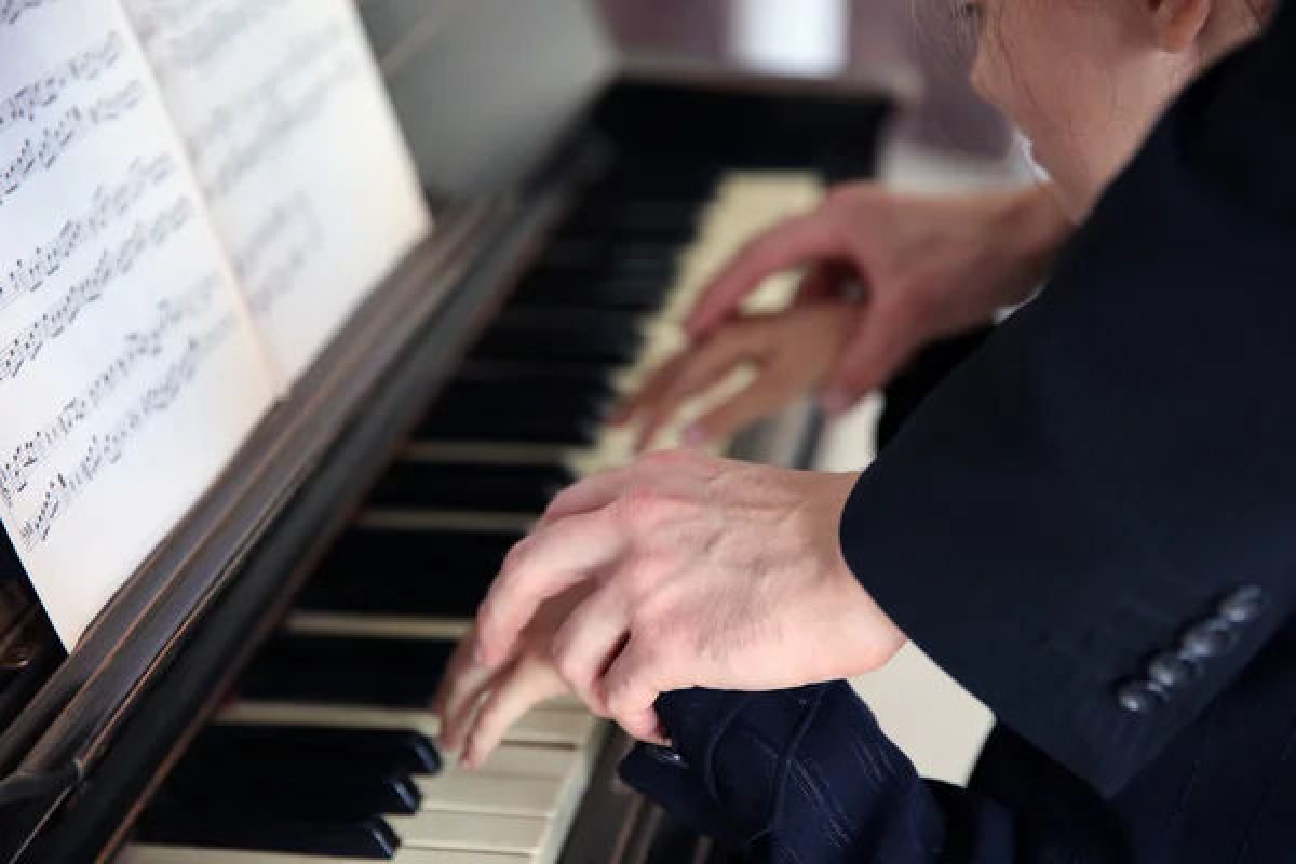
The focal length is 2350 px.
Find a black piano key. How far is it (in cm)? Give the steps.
Pixel: (268, 834)
Edge pixels: (139, 826), (398, 843)
Span in pixels = sqrt((398 - 139)^2 + (843 - 826)^2) = 260 px
True span: about 8.8 cm
Depth = focal length * true span / span in pixels = 2350 * 8.8 / 260 = 79.5 cm
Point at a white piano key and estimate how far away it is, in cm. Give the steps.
Pixel: (413, 720)
Edge pixels: (223, 711), (595, 729)
Span in pixels = sqrt((595 - 223)^2 + (729 - 711)^2) = 372 px
True span: about 13.5 cm
Depth = focal length * true span / span in pixels = 2350 * 13.5 / 372 = 85.3 cm
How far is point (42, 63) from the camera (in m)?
0.79
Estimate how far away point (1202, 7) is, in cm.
74.7
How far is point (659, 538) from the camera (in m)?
0.75
